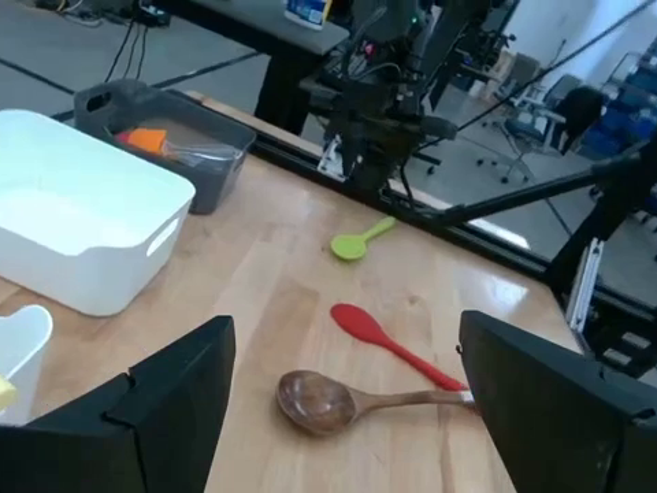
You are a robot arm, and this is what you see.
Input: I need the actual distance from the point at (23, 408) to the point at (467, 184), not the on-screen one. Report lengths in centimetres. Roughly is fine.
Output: 384 cm.
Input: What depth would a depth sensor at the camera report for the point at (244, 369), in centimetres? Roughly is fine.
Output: 37 cm.
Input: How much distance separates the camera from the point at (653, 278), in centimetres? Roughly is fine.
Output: 377 cm.
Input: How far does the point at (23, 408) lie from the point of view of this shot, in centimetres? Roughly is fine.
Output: 25 cm.
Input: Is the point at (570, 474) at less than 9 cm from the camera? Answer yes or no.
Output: Yes.
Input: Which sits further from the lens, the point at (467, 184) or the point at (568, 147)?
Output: The point at (568, 147).
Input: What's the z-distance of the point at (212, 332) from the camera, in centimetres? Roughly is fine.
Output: 9 cm.
